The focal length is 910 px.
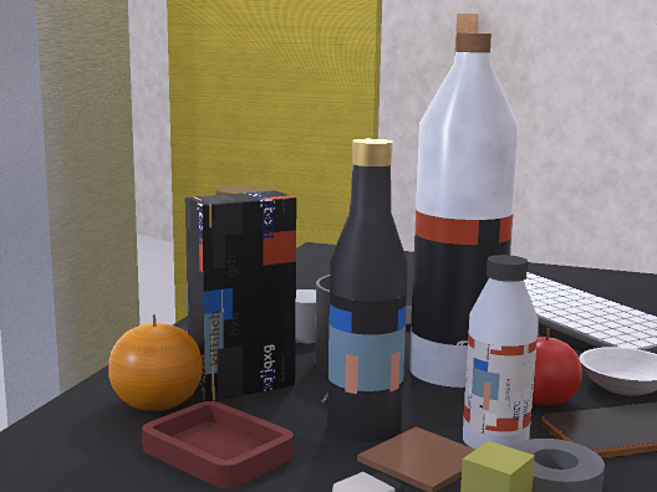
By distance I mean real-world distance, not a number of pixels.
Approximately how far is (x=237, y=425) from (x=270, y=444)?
0.194 ft

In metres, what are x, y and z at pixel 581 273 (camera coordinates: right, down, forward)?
(0.342, 0.038, 1.216)

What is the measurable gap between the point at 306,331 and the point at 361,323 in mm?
247

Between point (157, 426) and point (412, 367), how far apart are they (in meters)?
0.261

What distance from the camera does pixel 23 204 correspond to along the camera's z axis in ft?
6.241

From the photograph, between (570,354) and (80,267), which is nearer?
(570,354)

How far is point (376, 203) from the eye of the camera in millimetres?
674

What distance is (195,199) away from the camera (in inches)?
29.80

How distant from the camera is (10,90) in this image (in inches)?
72.91

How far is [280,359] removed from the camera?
0.801 meters

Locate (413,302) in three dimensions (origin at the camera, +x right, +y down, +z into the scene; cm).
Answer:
(7.9, 5.2, 83.5)

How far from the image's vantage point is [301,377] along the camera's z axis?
835 millimetres

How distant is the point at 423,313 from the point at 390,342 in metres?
0.136

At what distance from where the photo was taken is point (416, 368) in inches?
32.97

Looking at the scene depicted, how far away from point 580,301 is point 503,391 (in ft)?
1.287

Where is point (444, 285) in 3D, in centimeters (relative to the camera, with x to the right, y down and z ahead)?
(10.3, 3.5, 79.8)

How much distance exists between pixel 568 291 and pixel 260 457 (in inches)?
21.55

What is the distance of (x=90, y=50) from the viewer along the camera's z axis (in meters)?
1.981

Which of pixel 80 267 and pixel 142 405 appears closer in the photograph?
pixel 142 405

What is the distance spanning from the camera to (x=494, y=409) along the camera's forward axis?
677 millimetres
